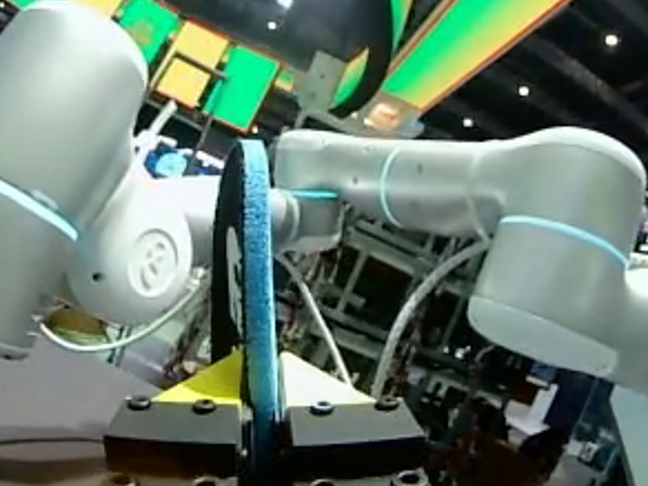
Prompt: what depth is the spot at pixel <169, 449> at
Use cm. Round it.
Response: 8

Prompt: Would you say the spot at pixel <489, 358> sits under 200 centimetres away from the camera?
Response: No.

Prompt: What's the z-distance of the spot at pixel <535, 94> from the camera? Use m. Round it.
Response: 6.04

